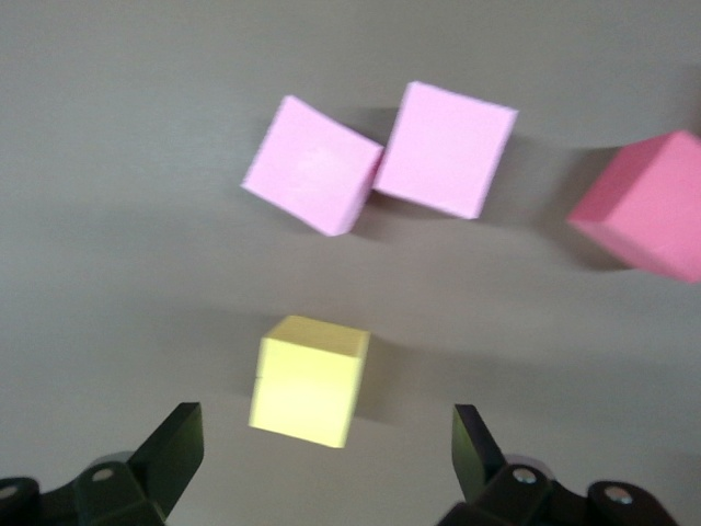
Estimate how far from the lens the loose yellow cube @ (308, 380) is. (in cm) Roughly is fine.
27 cm
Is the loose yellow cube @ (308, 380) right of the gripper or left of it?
Left
